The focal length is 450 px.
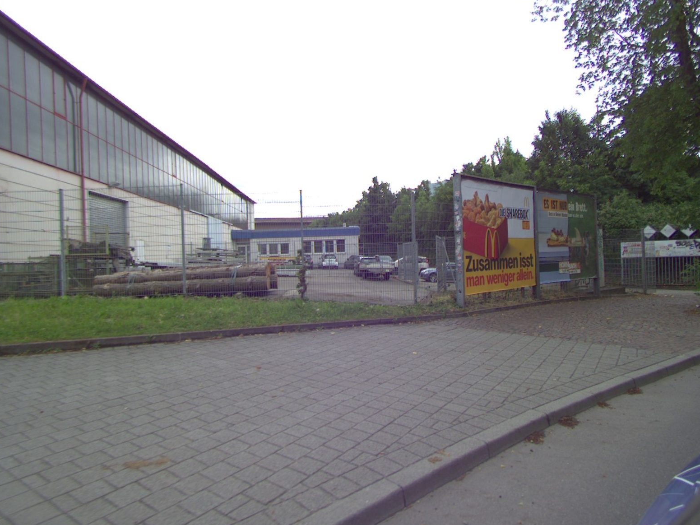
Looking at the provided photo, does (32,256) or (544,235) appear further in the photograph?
(32,256)

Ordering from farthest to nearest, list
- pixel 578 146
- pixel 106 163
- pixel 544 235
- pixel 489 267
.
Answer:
pixel 578 146, pixel 106 163, pixel 544 235, pixel 489 267

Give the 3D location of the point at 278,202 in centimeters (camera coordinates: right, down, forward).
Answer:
(-150, -119, 927)

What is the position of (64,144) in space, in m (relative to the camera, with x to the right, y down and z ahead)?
(-11.74, -4.66, 17.81)

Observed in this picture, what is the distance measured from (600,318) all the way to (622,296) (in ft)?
20.9

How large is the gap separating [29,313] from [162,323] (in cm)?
217

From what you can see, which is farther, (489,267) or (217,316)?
(489,267)

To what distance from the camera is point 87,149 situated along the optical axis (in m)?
19.5

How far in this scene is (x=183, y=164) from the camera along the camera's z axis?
32690mm

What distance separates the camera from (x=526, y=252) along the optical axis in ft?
40.2

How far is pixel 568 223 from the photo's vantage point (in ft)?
44.9

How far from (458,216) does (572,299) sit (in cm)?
537

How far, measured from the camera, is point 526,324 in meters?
8.81

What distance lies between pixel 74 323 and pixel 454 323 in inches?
256

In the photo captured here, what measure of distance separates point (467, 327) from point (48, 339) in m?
6.63

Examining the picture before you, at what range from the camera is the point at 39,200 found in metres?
16.0

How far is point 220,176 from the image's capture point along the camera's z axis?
141 feet

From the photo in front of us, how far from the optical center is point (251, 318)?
25.4ft

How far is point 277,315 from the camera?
314 inches

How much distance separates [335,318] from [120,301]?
4096 mm

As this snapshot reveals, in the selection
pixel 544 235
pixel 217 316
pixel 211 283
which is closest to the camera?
pixel 217 316

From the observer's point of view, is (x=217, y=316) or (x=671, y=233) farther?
(x=671, y=233)

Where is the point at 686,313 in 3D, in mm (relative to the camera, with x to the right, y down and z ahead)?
(7682, 1123, 10656)
